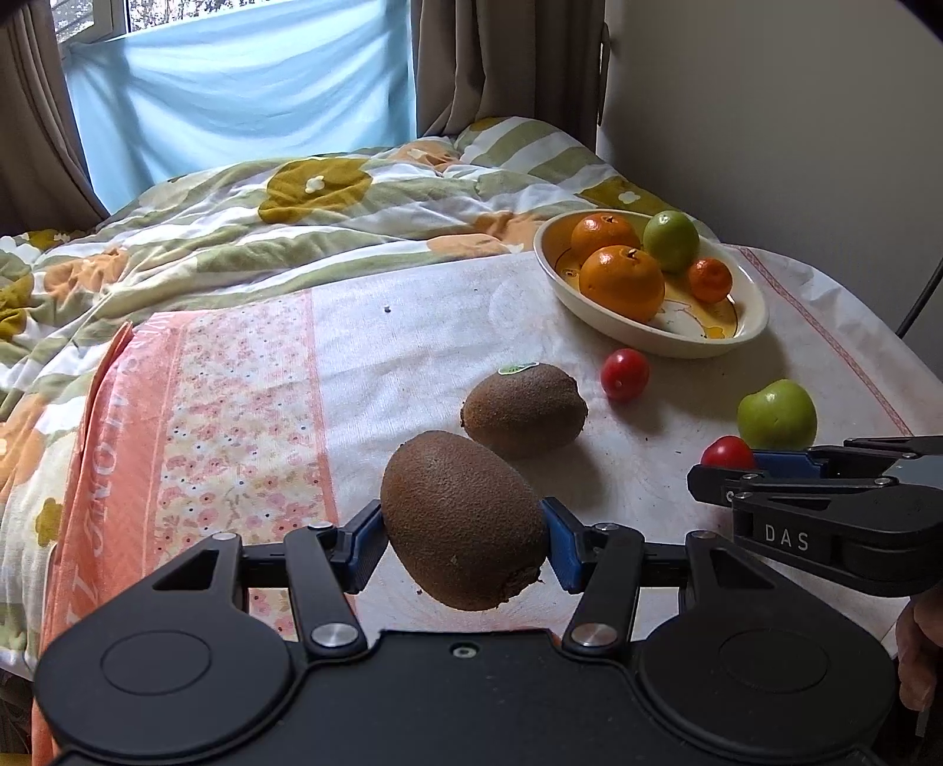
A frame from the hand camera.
Would a stick that only spans the distance from the camera to the kiwi seen at (466,528) be long enough to touch the tomato seen at (623,376) from the camera?

no

To widen the gap between the kiwi seen at (466,528) and the tomato seen at (623,376) by moving only the tomato seen at (623,376), should it be shoved right or left in the image?

right

Would shoving the bowl seen at (725,325) leftward bring it closer to the middle of the picture?

yes

If the camera pans steadily, which direction, left or right, makes the bowl seen at (725,325) drop out of view soonest?

left

If a horizontal line sweeps up the photo from its bottom edge, which would it touch first, the kiwi seen at (466,528) or the tomato seen at (623,376)?

the kiwi

Two claims: the tomato seen at (623,376) is to the left of the kiwi seen at (466,528), or the tomato seen at (623,376) is to the right of the kiwi seen at (466,528), from the camera's view. Which direction appears in the false claim: right or left?

left

